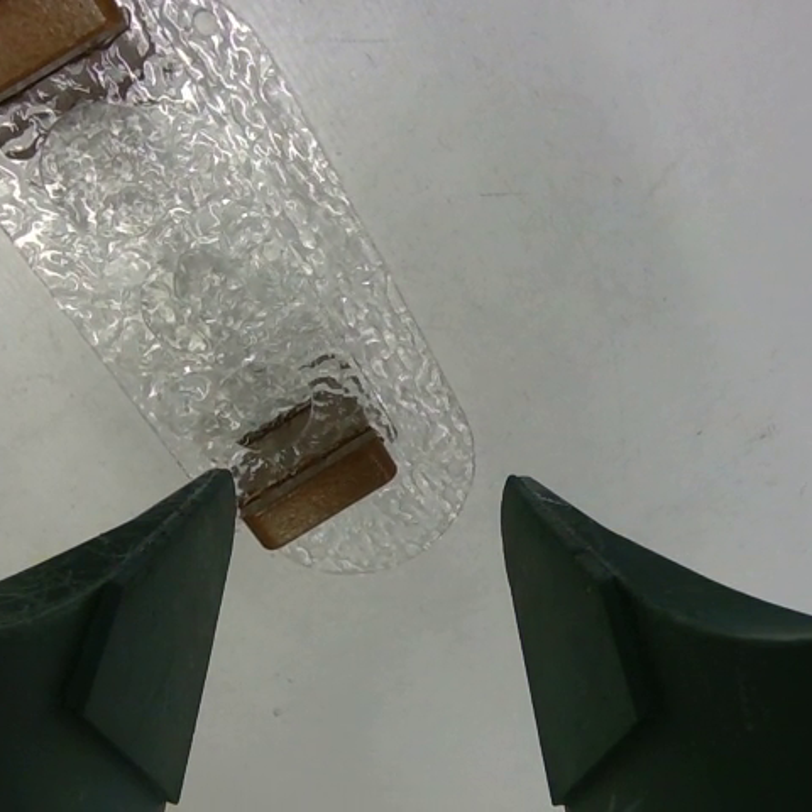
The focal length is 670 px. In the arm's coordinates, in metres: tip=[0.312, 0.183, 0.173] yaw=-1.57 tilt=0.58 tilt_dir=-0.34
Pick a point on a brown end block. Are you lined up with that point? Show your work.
Brown end block: pixel (12, 43)
Going straight down, the gripper lands at: (291, 327)
Offset right in the picture ≈ -0.082 m
Offset up in the picture ≈ 0.101 m
Picture right, in the arm's axes = (cos(yaw), sin(yaw)) = (cos(-1.57), sin(-1.57)) = (0.001, -1.000)
Picture up, in the arm's axes = (-sin(yaw), cos(yaw)) = (1.000, 0.001)
Move = offset right · picture right + offset up · picture up = -0.082 · (0.001, -1.000) + 0.101 · (1.000, 0.001) = (0.101, 0.082) m
Goal = tip + move = (0.312, 0.183) + (0.101, 0.082) = (0.413, 0.265) m
Length of the move = √(0.101² + 0.082²) = 0.130 m
Lined up (within 0.02 m)? 0.130 ≥ 0.02, so no
